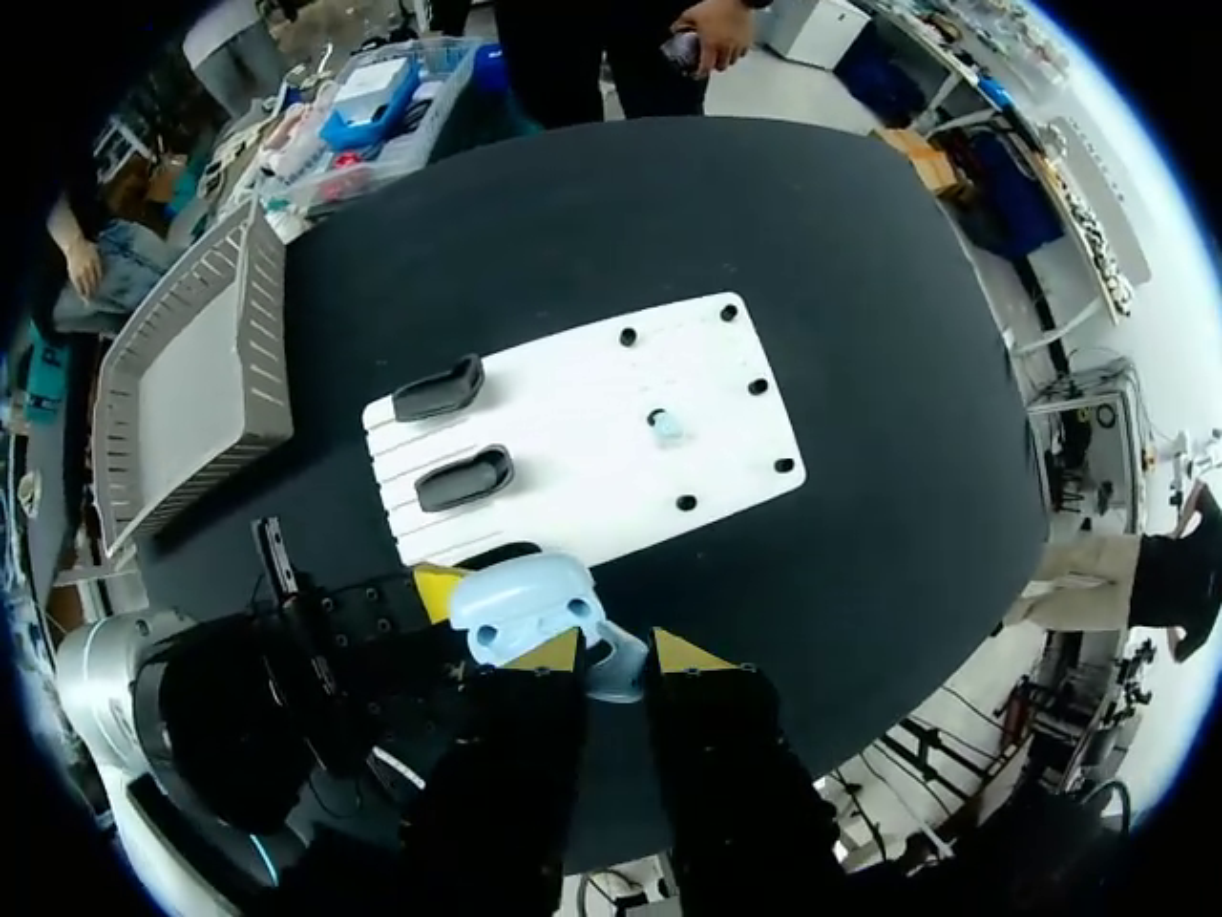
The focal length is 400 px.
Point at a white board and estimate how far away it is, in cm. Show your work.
Location: (566, 400)
Opposite edges: (548, 336), (616, 557)
Span in pixels = sqrt((616 - 548)^2 + (557 - 336)^2) = 231 px
Physical span ≈ 16.0 cm
Depth = focal length * physical span / span in pixels = 400 * 16.0 / 231 = 27.7 cm
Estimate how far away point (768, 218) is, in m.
0.30
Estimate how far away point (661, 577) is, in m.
0.28
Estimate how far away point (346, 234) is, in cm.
25.7
